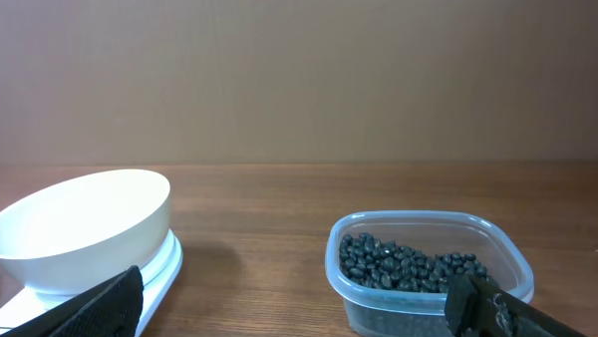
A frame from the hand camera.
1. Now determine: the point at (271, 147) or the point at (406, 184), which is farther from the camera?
the point at (271, 147)
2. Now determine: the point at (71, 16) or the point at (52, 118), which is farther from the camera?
the point at (52, 118)
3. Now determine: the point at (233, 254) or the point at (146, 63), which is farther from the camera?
the point at (146, 63)
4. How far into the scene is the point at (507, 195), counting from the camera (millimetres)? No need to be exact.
480 mm
